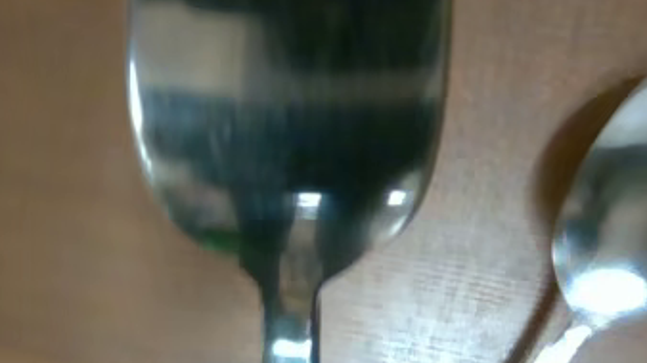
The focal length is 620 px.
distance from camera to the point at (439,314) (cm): 18.1
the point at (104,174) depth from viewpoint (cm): 16.3
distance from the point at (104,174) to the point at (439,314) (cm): 10.2
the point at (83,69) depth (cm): 15.3
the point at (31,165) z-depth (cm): 16.2
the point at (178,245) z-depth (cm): 17.1
